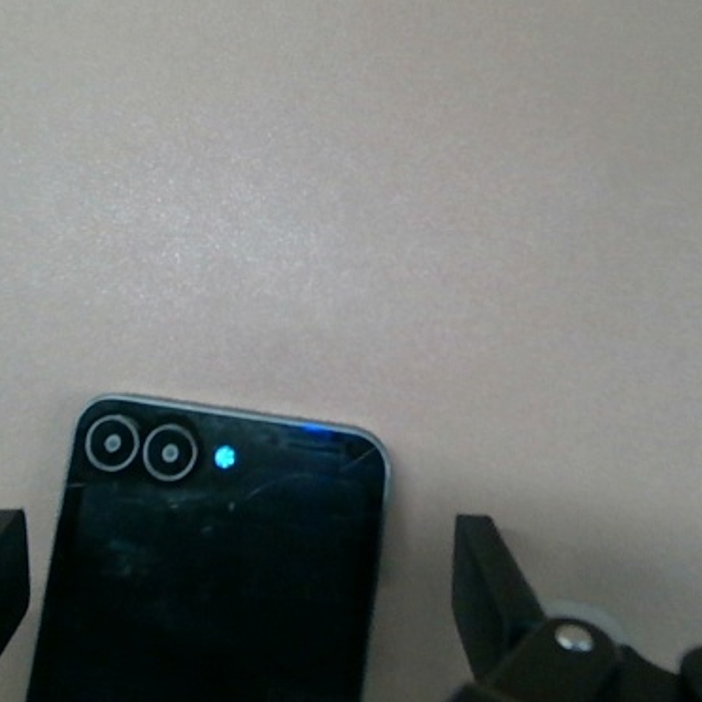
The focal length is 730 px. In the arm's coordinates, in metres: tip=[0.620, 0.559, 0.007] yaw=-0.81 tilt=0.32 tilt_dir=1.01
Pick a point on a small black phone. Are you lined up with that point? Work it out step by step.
Small black phone: at (208, 578)
Where the gripper would land: (247, 532)
Offset right in the image ≈ -0.010 m
Offset up in the image ≈ -0.010 m
Image right, in the arm's axes = (cos(yaw), sin(yaw)) = (cos(-0.81), sin(-0.81)) = (0.689, -0.724)
Image up, in the arm's axes = (-sin(yaw), cos(yaw)) = (0.724, 0.689)
Move = offset right * image right + offset up * image up = -0.010 * (0.689, -0.724) + (-0.010) * (0.724, 0.689) = (-0.014, 0.000) m
Target = tip + move = (0.620, 0.559) + (-0.014, 0.000) = (0.606, 0.559) m
Distance to move = sqrt((-0.014)^2 + 0.000^2) = 0.014 m
Lined up (within 0.02 m)? 0.014 < 0.02, so yes
